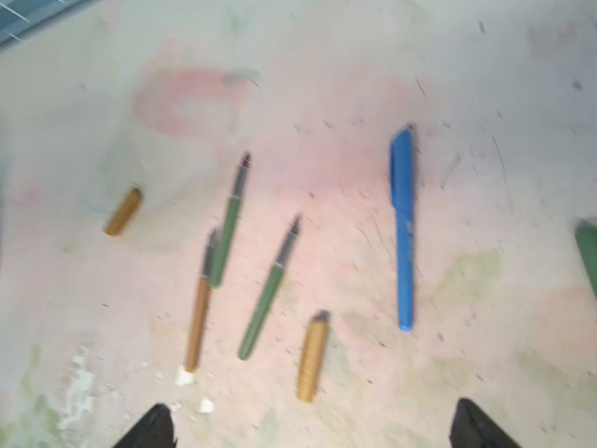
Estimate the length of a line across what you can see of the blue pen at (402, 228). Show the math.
Physical size ≈ 13.9 cm
Edge pixels: (400, 132), (405, 330)
Apparent size = sqrt((405 - 400)^2 + (330 - 132)^2) = 198 px
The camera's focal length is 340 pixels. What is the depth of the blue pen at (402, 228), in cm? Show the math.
Depth = focal length * physical size / apparent size = 340 * 13.9 / 198 = 23.9 cm
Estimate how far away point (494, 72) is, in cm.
25.5
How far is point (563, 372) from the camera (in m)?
0.206
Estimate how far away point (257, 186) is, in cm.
32.7
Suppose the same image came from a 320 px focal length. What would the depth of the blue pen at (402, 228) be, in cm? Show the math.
Depth = focal length * physical size / apparent size = 320 * 13.9 / 198 = 22.5 cm
